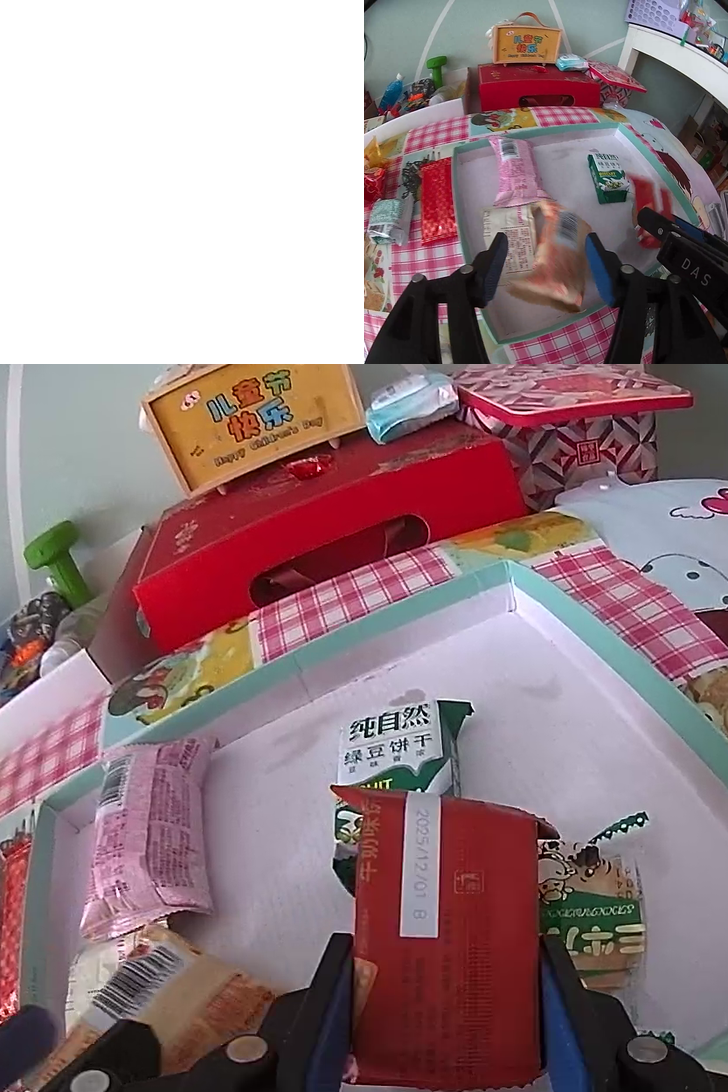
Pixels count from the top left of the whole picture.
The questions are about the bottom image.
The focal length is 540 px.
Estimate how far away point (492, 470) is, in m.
0.387
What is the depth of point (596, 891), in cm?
15.3
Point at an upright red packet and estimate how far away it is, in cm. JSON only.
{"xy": [448, 943], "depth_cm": 11.1}
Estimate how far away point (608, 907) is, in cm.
14.9
